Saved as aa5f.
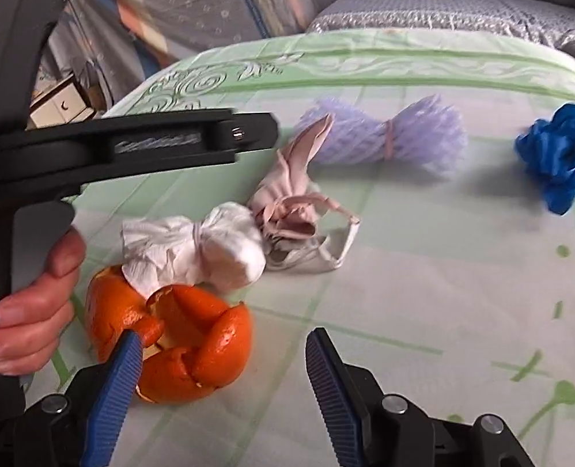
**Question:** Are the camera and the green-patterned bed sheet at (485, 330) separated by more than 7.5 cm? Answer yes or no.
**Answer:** yes

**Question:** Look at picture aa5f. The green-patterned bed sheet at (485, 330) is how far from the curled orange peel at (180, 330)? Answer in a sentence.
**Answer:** From the curled orange peel at (180, 330) to the green-patterned bed sheet at (485, 330) it is 14.2 cm.

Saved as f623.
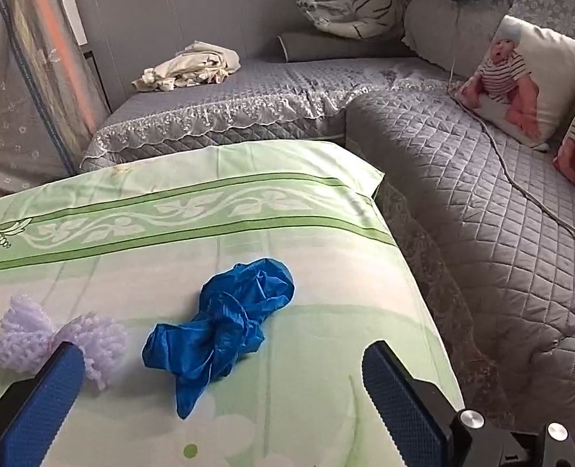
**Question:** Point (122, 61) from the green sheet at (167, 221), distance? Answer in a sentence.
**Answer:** The 3D distance between point (122, 61) and the green sheet at (167, 221) comes to 194.9 cm.

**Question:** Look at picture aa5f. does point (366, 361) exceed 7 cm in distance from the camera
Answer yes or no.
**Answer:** yes

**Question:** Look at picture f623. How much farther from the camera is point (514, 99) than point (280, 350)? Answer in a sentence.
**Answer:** Point (514, 99) is more remote from the camera than point (280, 350) by 56.0 cm.

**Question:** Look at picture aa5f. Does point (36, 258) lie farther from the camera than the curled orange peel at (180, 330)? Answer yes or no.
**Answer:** no

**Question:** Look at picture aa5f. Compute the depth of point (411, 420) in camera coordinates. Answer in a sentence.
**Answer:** Looking through the camera, point (411, 420) is about 7.2 cm away.

